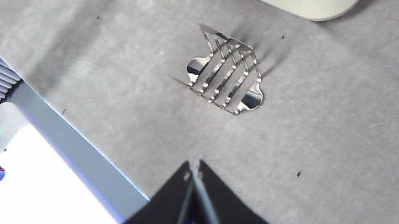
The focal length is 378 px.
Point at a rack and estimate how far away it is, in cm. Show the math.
Pixel: (227, 69)
Endpoints: (212, 103), (241, 41)
Size in the image = sqrt((241 - 212)^2 + (103 - 41)^2) = 68 px
Actual size: about 8.7 cm
Distance from the camera = focal length * actual size / size in the image = 378 * 8.7 / 68 = 48.4 cm
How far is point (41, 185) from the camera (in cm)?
52.2
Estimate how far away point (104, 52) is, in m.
0.565
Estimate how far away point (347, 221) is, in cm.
36.5
